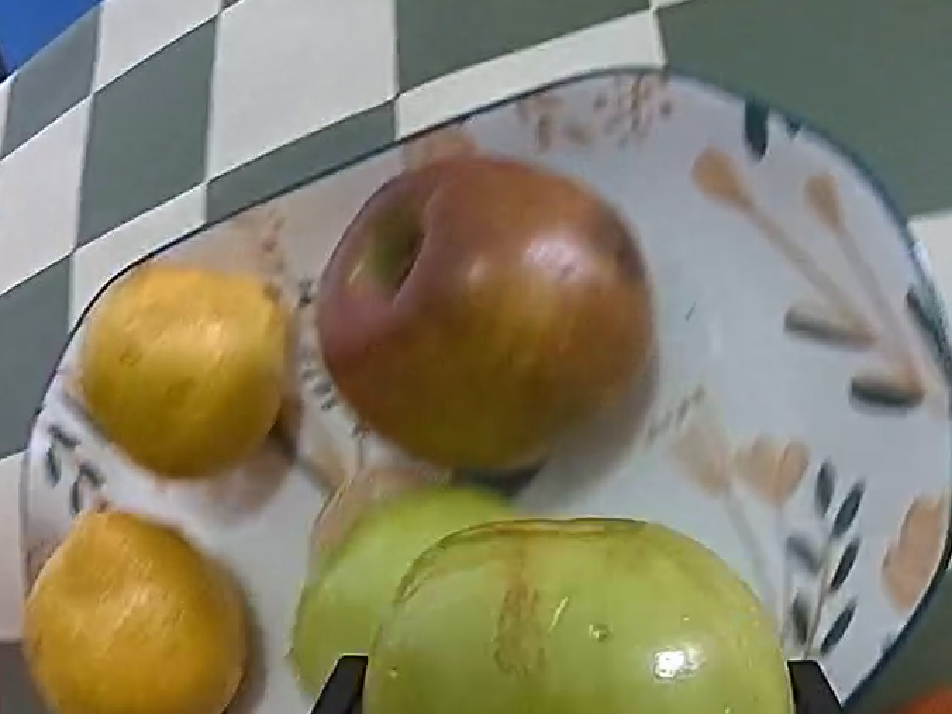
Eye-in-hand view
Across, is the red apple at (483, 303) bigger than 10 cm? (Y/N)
N
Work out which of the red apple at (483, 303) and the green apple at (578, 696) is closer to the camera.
The closer one is the green apple.
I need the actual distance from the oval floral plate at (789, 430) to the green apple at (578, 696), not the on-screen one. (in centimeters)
Around 10.7 cm, point to point.
